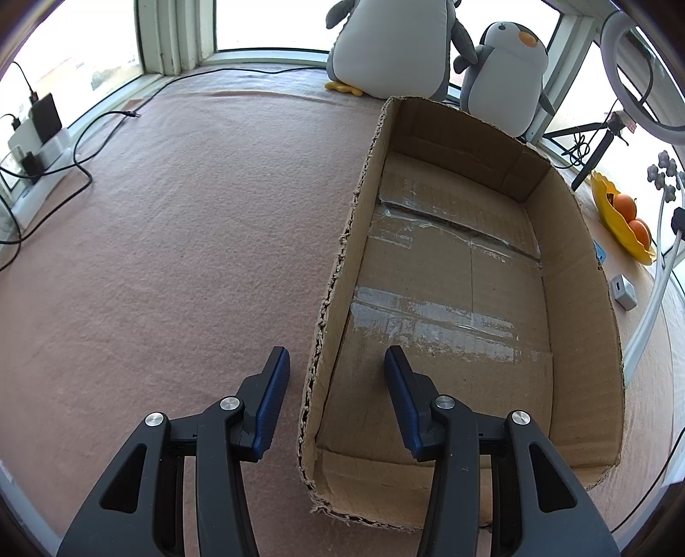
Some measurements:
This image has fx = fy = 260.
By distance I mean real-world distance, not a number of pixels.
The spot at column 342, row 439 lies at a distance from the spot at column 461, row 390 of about 7.0 cm.
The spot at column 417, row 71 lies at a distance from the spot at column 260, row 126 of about 22.6 cm.
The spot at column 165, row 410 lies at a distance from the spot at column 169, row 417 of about 0.5 cm.
